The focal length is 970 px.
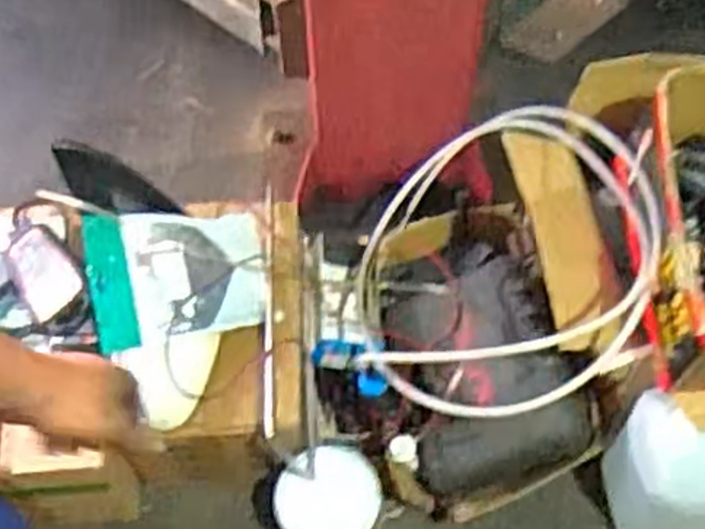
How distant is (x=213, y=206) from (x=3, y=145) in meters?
1.087

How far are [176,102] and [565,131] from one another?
3.376ft

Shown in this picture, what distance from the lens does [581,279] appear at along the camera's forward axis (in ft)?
4.570

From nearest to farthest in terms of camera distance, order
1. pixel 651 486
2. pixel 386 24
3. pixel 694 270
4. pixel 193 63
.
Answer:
pixel 694 270 → pixel 651 486 → pixel 386 24 → pixel 193 63

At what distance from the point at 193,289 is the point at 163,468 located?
27.4 centimetres

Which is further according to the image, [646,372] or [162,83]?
[162,83]

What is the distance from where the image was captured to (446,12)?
1.735 meters

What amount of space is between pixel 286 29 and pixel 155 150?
46.8cm

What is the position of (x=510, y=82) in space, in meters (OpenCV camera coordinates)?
(0.386, -0.445, 2.364)

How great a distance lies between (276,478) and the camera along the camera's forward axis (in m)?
1.430

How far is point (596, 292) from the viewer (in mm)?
1371

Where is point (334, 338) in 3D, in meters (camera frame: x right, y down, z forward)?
(-0.029, 0.118, 1.549)

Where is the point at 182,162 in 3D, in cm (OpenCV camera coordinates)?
(-38.3, -23.1, 218.9)

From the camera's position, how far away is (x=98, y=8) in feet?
7.436

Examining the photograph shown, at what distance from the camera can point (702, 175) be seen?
1.319m

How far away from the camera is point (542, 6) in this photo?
2249 mm

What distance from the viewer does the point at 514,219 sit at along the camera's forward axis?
5.528 ft

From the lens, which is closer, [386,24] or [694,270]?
[694,270]

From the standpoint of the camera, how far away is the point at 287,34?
1959 mm

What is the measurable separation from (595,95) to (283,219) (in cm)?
51.2

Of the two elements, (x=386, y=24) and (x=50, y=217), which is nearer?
(x=50, y=217)

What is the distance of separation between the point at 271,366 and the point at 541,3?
4.171ft

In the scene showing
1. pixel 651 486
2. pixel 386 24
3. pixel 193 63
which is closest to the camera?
pixel 651 486
